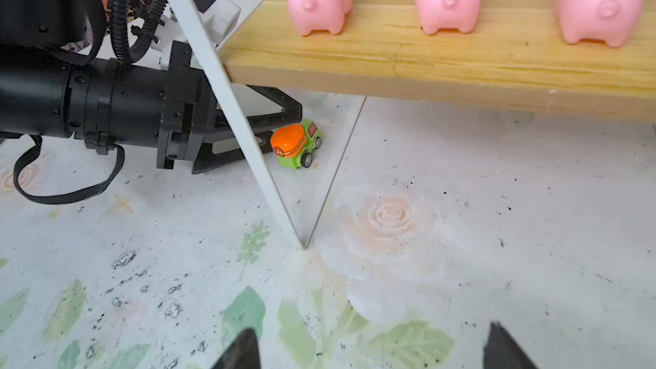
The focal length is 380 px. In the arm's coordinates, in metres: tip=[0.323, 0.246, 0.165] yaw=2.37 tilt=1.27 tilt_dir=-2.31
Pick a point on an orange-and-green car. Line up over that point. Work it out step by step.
Orange-and-green car: at (297, 138)
Spot straight below the gripper: below the image
Error right in the image: about -0.075 m
Error up in the image: about 0.200 m
Image right, in the arm's axes = (cos(yaw), sin(yaw)) = (cos(2.37), sin(2.37)) = (-0.717, 0.697)
Image up, in the arm's axes = (-sin(yaw), cos(yaw)) = (-0.697, -0.717)
Move = error right * image right + error up * image up = -0.075 * (-0.717, 0.697) + 0.200 * (-0.697, -0.717) = (-0.086, -0.196) m
Target = tip + move = (0.323, 0.246) + (-0.086, -0.196) = (0.237, 0.050) m
Distance to move = sqrt((-0.086)^2 + (-0.196)^2) = 0.214 m
Lined up before moving (within 0.02 m)? 0.214 >= 0.02, so no
